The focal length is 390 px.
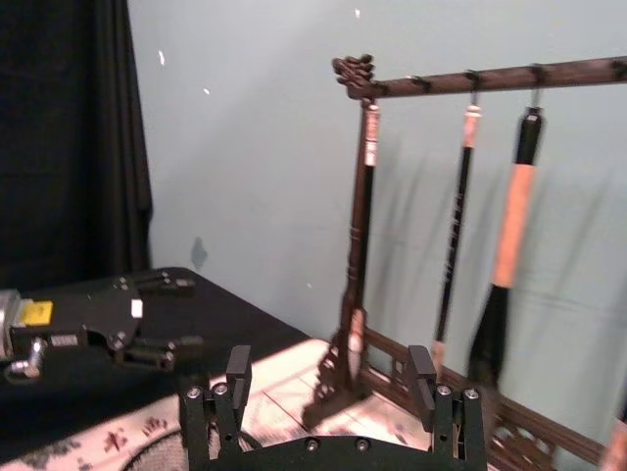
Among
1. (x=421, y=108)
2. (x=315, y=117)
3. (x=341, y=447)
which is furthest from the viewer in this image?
(x=315, y=117)

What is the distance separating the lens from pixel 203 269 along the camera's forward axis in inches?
32.64

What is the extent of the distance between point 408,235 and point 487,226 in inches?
3.71

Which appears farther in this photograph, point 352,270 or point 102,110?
point 102,110

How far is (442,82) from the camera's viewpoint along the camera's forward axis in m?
0.29

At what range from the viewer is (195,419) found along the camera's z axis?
0.13 metres

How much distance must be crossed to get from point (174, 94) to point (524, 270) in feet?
2.41

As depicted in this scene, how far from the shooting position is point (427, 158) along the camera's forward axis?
430mm

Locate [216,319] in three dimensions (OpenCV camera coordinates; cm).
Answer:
(-15.7, 13.9, 63.7)

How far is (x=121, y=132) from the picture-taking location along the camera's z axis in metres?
0.89

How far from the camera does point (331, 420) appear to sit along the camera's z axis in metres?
0.41

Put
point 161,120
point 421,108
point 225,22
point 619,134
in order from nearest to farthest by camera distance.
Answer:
point 619,134 → point 421,108 → point 225,22 → point 161,120

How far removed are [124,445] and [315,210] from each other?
36.6cm

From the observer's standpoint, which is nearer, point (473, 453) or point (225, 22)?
point (473, 453)

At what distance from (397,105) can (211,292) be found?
49.1 centimetres

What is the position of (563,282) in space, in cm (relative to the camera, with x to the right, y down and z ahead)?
(22.9, 4.2, 34.7)

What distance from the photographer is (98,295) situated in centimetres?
35.3

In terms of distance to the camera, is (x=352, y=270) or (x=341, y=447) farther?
(x=352, y=270)

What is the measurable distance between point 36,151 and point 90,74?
8.31 inches

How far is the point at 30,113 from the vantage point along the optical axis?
0.79m

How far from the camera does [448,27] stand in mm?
396

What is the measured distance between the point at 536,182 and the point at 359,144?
0.17 metres

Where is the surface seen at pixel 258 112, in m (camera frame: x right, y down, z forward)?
(-0.087, -0.201, 0.631)
